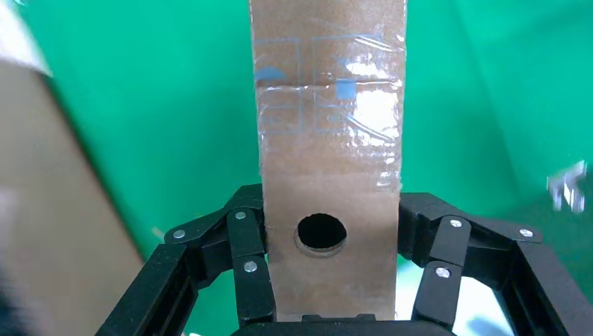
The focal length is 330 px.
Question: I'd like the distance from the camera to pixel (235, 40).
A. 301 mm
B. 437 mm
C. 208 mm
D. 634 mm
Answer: B. 437 mm

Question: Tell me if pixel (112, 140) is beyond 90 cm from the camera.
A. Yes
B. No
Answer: B. No

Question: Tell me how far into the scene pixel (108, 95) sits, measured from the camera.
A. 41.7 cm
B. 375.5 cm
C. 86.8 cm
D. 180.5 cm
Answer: A. 41.7 cm

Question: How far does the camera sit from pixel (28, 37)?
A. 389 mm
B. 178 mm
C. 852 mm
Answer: A. 389 mm

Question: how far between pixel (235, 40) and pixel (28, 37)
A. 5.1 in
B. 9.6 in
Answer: B. 9.6 in

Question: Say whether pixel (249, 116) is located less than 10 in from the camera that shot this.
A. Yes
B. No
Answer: B. No

